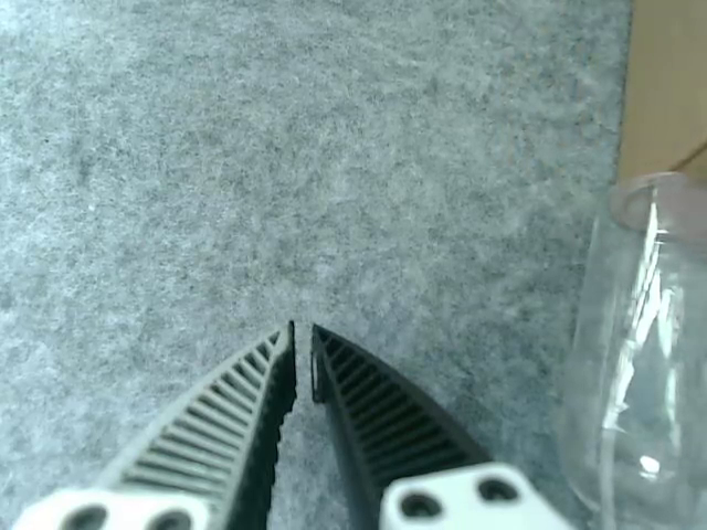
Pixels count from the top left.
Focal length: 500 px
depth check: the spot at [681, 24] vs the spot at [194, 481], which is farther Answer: The spot at [681, 24], by depth.
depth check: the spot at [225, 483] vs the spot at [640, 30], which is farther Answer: The spot at [640, 30], by depth.
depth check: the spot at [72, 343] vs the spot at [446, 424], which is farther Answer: The spot at [72, 343], by depth.
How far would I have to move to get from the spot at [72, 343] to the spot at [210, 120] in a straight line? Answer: Straight line: 9.3 cm.
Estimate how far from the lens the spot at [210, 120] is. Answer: The camera is 19.1 cm from the spot at [210, 120].
